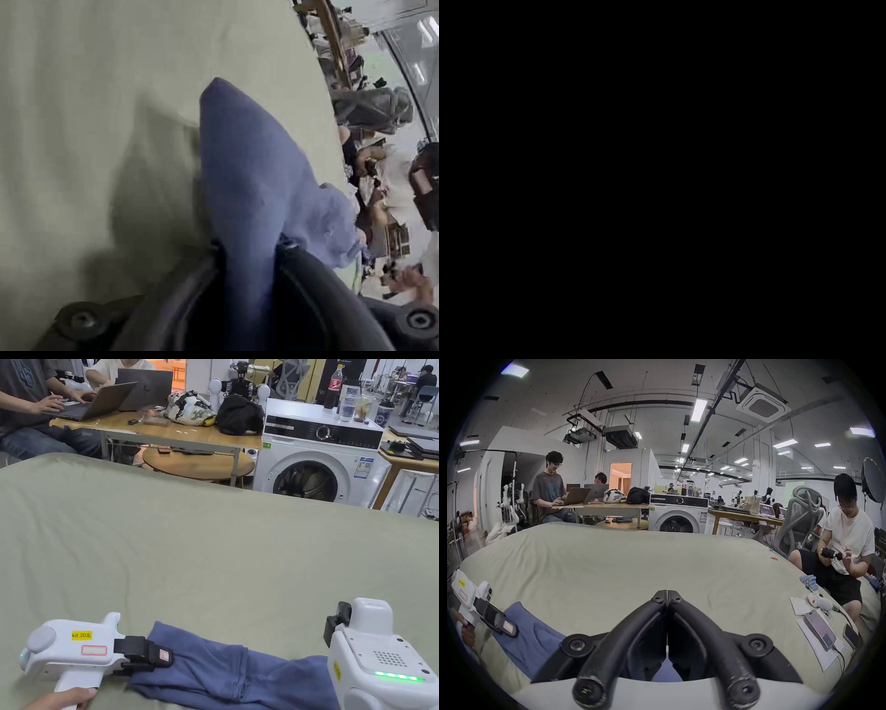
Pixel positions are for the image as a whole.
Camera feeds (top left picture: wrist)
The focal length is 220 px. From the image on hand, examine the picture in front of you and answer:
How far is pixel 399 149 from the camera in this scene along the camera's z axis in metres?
1.19

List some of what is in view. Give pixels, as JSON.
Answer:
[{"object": "blue cloth", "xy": [237, 175]}]

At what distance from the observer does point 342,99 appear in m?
1.40

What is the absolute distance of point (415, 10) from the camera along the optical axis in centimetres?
340.1

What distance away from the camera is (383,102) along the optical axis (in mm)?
1221

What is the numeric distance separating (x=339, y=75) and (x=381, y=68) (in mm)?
3781

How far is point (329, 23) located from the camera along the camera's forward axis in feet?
3.57

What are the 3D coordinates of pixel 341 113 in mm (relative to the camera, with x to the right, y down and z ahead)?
(888, -432, 1431)

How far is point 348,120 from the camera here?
1465 millimetres

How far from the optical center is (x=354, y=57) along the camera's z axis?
1.72 metres

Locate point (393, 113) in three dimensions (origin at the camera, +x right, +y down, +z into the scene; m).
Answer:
(1.207, -0.385, 1.200)

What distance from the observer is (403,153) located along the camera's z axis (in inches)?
45.57
